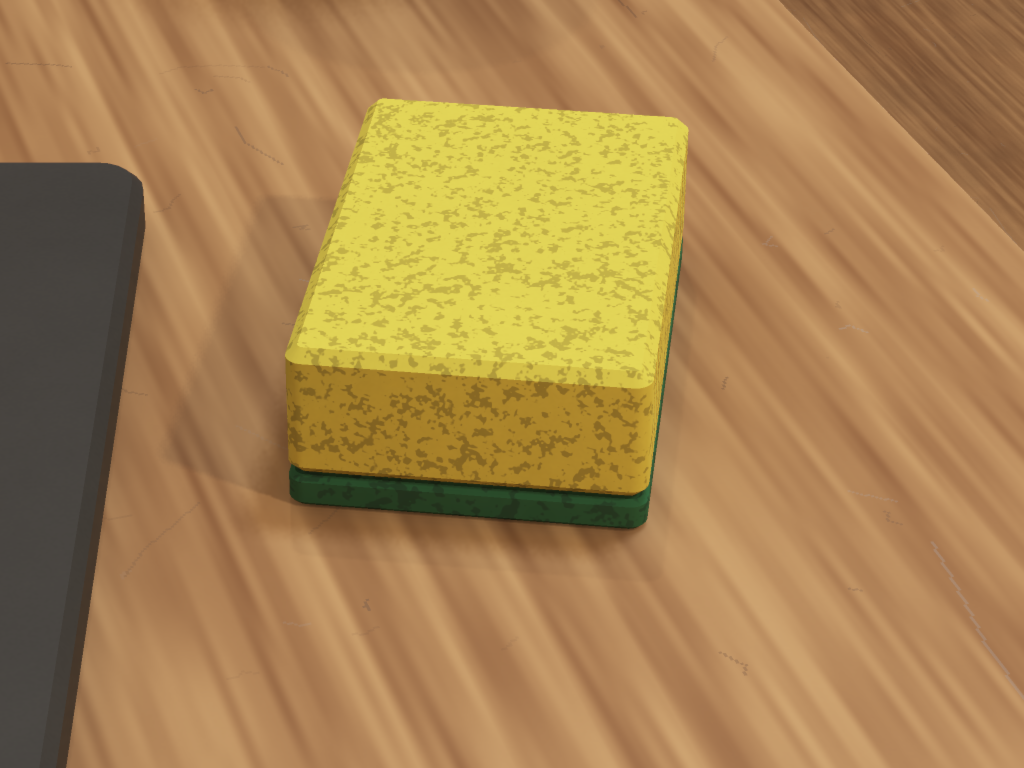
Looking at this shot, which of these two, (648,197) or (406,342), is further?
(648,197)

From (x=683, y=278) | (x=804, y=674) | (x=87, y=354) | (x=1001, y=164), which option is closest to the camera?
(x=804, y=674)

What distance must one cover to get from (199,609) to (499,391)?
5.9 centimetres

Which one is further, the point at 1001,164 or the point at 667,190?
the point at 1001,164

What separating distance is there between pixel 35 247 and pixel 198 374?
1.62 inches

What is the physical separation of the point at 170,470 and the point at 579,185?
8.9 centimetres

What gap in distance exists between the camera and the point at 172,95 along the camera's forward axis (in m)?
0.623

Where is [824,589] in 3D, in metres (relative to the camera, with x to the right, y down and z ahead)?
(0.050, 0.033, 0.480)

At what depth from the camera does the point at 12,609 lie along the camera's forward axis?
1.486 feet

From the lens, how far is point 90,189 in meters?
0.564

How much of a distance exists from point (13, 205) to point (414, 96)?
102 mm

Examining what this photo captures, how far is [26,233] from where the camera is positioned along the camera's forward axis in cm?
54.9

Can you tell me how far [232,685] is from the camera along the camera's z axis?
1.500ft

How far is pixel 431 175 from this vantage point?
532 millimetres

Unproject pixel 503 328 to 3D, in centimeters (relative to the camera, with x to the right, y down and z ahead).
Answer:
(-0.1, -0.9, 48.8)

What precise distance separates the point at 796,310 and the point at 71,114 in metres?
0.162

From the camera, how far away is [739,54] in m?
0.642

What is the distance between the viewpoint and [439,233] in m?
0.515

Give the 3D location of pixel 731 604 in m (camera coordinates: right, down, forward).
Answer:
(0.035, 0.035, 0.476)

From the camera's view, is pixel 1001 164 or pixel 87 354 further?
pixel 1001 164

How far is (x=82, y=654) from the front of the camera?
1.508 feet

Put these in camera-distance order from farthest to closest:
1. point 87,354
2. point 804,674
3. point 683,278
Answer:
point 683,278 → point 87,354 → point 804,674

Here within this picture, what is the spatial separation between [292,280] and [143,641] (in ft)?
0.368
